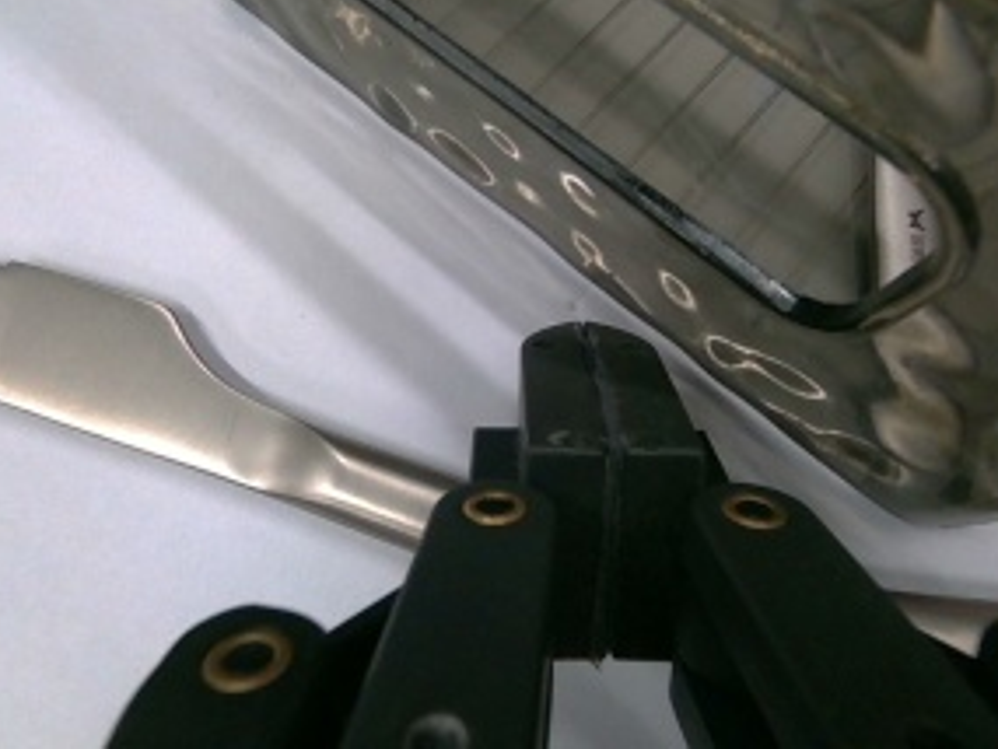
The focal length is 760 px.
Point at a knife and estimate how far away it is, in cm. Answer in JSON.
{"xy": [61, 344], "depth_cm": 11.0}
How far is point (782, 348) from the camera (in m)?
0.090
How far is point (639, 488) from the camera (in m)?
0.073
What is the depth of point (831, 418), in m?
0.096
